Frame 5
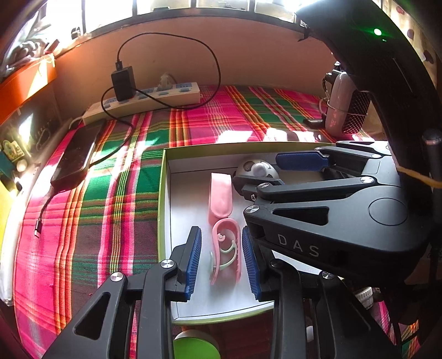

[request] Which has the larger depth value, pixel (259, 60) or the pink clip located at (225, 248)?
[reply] pixel (259, 60)
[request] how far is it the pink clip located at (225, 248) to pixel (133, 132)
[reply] 23 centimetres
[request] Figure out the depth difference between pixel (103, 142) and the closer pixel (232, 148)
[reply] 5 centimetres
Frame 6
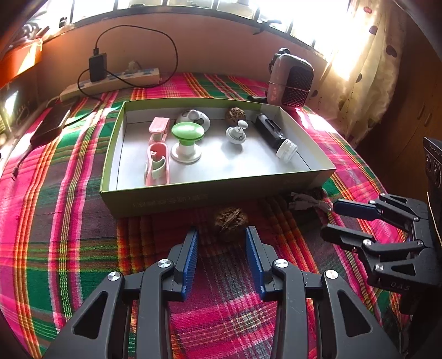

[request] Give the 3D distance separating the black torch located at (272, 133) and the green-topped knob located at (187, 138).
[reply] 12 centimetres
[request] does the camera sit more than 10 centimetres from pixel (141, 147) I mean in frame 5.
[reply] yes
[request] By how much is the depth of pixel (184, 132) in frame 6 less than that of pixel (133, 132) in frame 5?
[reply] 8 centimetres
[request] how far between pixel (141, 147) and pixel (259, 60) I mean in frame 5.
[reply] 37 centimetres
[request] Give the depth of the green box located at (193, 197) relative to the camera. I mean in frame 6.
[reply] 13 centimetres
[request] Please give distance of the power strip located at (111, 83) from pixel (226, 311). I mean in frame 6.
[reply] 43 centimetres
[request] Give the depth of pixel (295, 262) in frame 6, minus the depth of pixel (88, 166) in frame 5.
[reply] -5 centimetres
